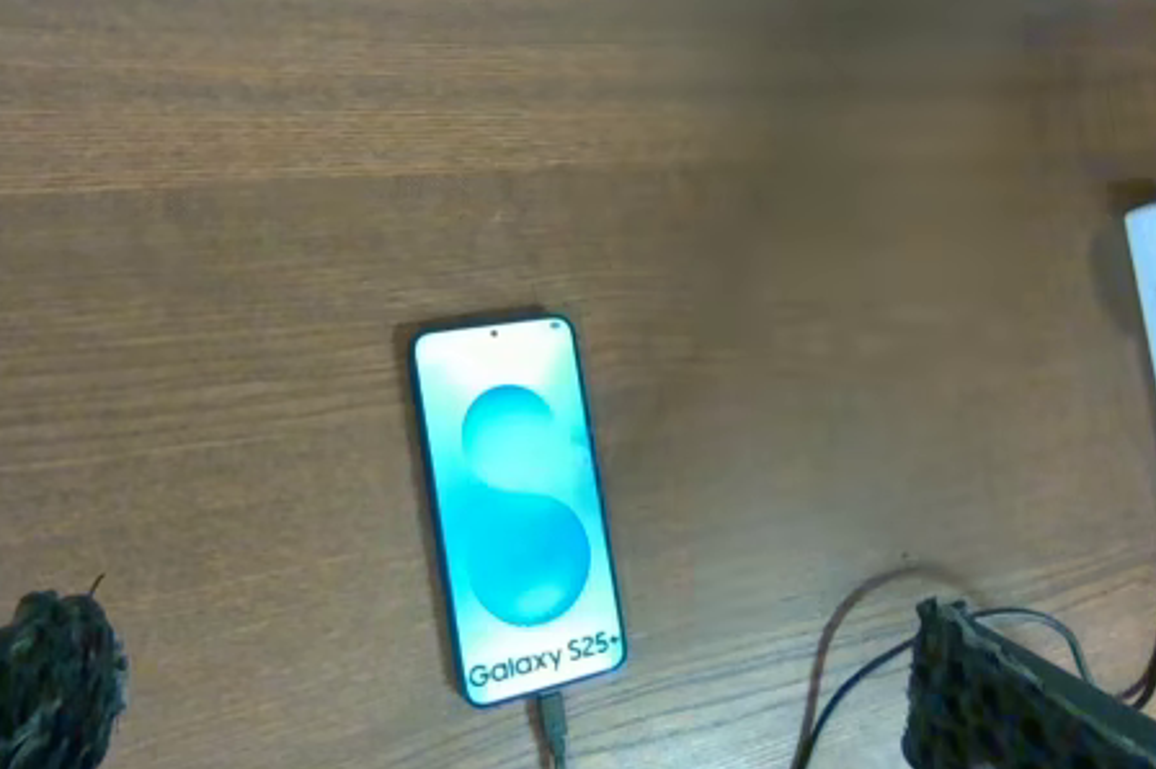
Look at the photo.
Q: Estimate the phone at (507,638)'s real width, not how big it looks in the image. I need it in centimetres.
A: 7cm
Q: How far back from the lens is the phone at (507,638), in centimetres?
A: 35cm
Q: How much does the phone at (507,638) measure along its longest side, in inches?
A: 6in
